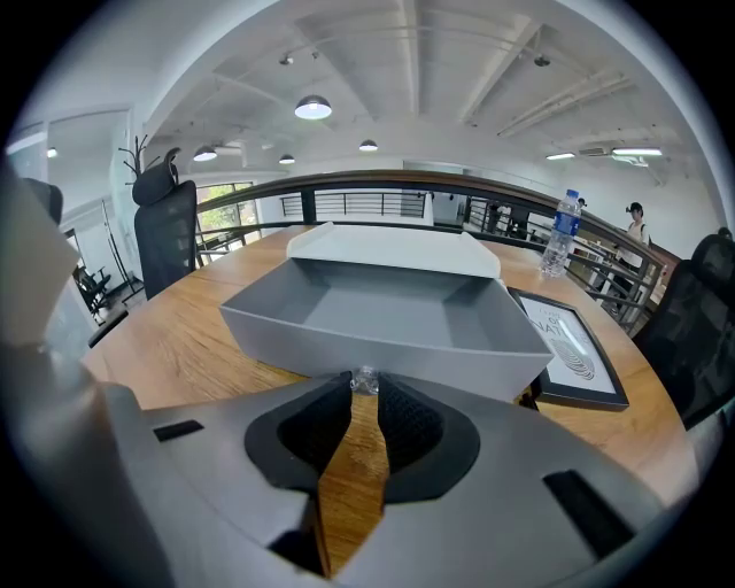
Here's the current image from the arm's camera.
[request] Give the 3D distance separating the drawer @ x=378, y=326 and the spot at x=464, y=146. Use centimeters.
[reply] 622.2cm.
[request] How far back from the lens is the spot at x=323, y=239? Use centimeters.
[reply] 24.2cm.
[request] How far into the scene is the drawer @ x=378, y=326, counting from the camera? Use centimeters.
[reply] 18.1cm.
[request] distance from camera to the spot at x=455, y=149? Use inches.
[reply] 155.0in.
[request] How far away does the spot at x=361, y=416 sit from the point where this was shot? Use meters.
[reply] 0.110m.
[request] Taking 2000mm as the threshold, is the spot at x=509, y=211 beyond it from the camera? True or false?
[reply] True.
